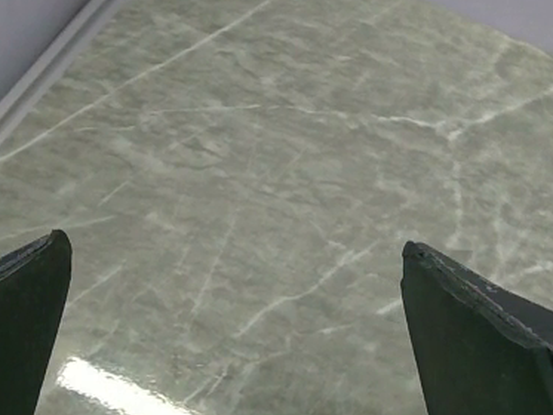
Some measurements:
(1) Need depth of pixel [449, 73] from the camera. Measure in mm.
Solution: Somewhere near 545 mm.
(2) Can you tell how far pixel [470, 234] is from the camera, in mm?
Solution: It's 464 mm away.
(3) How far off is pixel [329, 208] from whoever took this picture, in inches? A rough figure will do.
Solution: Looks like 18 in.
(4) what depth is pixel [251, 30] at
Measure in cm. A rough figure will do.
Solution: It's about 53 cm away.
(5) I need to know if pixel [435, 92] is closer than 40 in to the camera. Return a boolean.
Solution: true
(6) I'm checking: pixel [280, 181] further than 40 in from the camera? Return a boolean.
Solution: false
